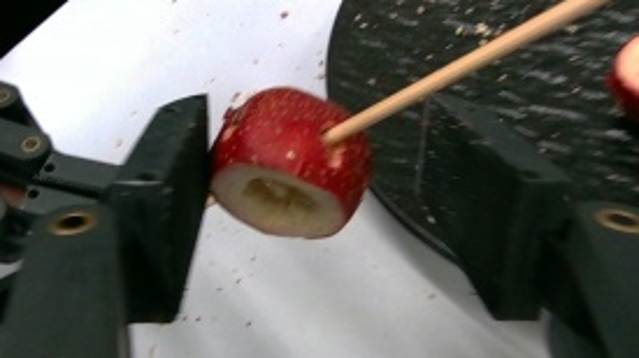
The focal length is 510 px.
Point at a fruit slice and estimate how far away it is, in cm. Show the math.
Pixel: (286, 180)
Edge pixels: (263, 232), (317, 98)
Span in the image = √((317 - 263)² + (232 - 98)²) = 144 px
Physical span ≈ 3.0 cm
Distance = focal length · physical span / span in the image = 510 · 3.0 / 144 = 10.6 cm
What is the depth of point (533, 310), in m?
0.075
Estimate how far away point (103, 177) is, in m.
0.143
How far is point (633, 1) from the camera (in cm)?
15.6
